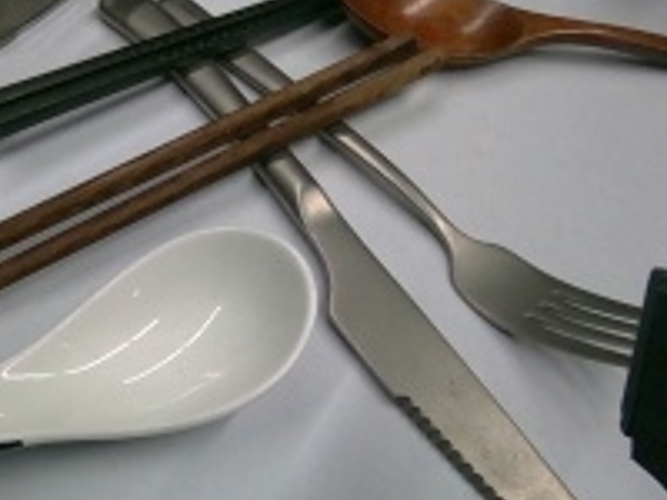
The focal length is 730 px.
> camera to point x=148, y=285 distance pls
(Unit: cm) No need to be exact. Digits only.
15
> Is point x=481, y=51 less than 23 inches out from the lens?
yes
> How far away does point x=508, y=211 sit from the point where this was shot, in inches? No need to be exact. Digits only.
8
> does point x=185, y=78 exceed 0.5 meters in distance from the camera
no
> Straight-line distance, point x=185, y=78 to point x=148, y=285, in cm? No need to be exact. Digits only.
8
